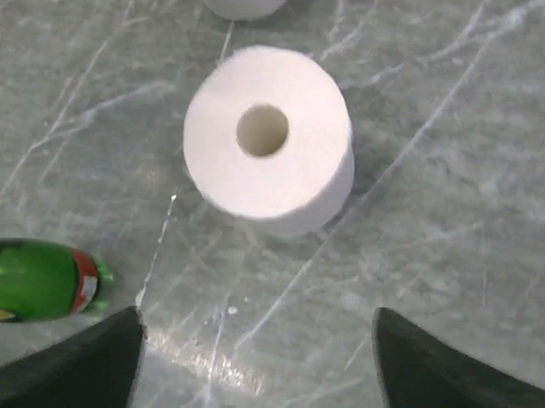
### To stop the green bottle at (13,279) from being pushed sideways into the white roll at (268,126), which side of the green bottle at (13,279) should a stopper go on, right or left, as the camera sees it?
Right

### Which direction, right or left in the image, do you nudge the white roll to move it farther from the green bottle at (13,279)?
Right

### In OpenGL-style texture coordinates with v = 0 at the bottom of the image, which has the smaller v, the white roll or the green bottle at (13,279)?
The green bottle

